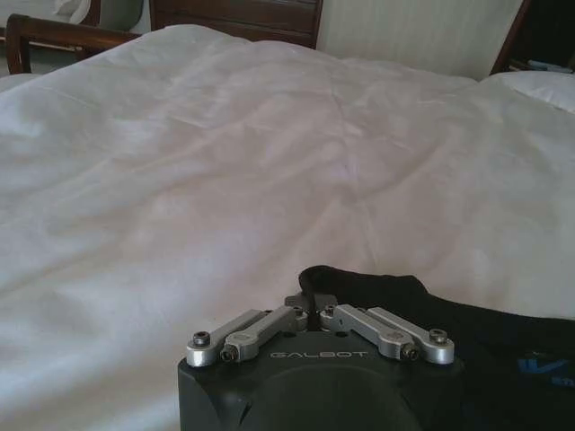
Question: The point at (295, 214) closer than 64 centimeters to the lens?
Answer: Yes.

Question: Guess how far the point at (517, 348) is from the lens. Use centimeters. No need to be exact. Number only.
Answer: 25

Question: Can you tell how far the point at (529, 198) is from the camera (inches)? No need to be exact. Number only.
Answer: 18

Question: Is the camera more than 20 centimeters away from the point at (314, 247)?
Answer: Yes.

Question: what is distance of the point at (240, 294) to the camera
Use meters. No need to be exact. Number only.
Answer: 0.26

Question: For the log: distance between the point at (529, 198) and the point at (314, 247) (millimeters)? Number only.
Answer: 330

